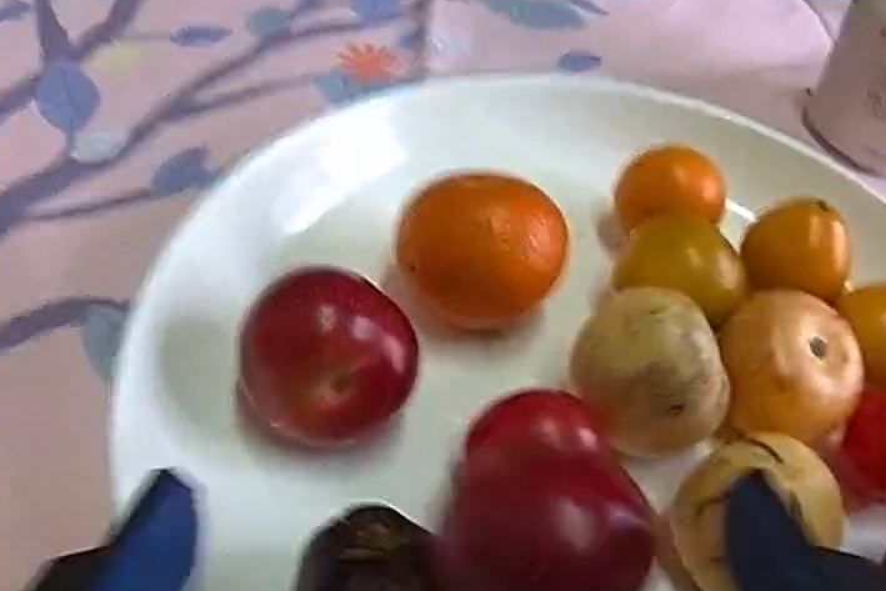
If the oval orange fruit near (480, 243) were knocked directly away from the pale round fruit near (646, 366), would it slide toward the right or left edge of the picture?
left
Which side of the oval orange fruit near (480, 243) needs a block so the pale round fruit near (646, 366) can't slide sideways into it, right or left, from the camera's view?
right
